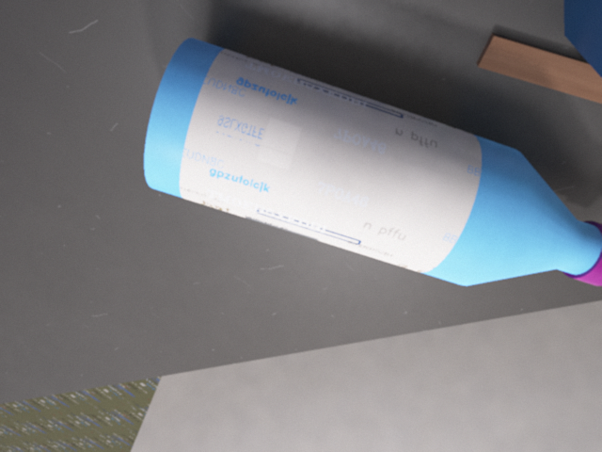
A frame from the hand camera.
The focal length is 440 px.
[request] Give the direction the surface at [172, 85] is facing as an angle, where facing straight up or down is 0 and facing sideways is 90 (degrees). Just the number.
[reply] 51
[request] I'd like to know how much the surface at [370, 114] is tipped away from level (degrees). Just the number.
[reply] 82
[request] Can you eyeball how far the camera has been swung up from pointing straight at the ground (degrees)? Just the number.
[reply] 43
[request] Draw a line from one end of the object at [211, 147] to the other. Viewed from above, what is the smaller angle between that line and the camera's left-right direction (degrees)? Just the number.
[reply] 16
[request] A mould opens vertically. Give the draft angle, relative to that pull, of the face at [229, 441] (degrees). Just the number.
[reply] 0
